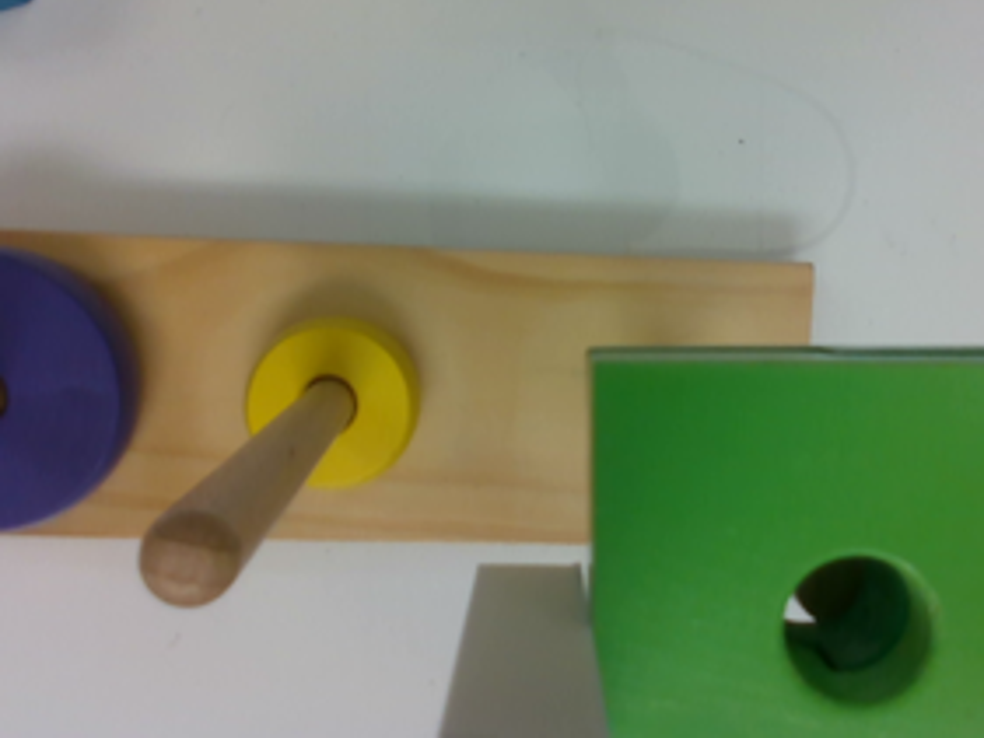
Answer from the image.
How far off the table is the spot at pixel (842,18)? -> 0.0 centimetres
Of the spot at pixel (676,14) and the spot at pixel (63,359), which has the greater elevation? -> the spot at pixel (63,359)
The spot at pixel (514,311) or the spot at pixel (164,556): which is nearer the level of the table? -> the spot at pixel (514,311)
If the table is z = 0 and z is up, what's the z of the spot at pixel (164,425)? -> 2.2 centimetres
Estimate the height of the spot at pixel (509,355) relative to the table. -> 2.1 centimetres
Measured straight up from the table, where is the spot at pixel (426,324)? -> 2.1 centimetres
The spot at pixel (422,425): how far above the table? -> 2.1 centimetres
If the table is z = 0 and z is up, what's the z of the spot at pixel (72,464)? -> 3.7 centimetres
